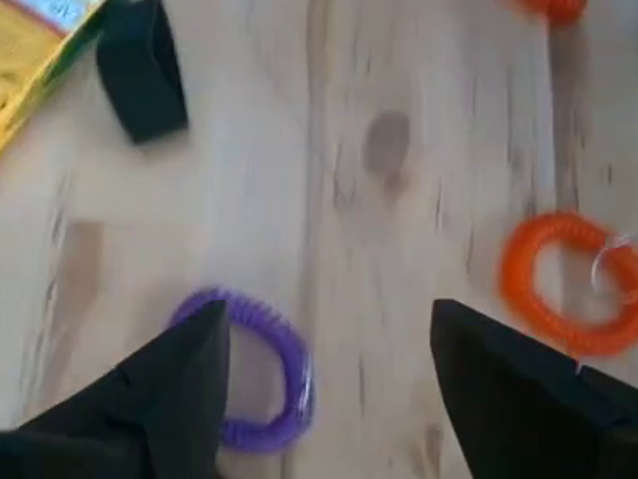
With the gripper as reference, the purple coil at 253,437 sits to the left.
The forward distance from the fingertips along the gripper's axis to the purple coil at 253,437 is 4 cm.
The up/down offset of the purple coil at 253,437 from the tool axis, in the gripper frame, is 7 cm down.
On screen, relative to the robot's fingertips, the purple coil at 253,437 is lower.
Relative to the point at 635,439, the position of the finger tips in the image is higher.
